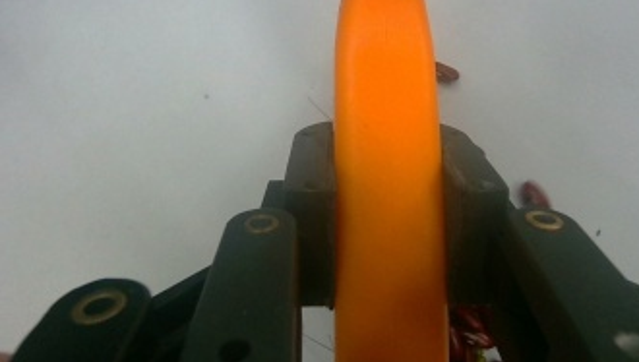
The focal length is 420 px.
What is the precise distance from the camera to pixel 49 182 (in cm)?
19.0

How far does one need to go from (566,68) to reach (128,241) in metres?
0.19

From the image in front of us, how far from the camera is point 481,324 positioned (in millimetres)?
140

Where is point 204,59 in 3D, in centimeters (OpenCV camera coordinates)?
(-5.0, -5.4, 18.6)

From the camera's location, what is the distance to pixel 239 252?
2.68 inches

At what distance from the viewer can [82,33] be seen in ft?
0.66

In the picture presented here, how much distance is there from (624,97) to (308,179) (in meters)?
0.14

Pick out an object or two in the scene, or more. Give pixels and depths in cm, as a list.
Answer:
- handle (388, 124): 8.6 cm

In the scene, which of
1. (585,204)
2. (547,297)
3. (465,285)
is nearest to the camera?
(547,297)

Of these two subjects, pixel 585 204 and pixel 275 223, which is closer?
pixel 275 223

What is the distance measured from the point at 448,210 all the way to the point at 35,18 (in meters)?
0.22

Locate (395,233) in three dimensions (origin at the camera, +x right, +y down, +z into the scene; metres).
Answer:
(0.015, 0.010, 0.084)

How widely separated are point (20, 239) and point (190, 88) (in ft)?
0.32

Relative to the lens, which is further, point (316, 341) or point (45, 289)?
point (45, 289)

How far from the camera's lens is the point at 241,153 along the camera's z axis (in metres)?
0.18

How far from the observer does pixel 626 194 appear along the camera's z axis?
5.75 inches

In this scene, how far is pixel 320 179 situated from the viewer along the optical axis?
82 millimetres

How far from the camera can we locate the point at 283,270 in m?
0.06
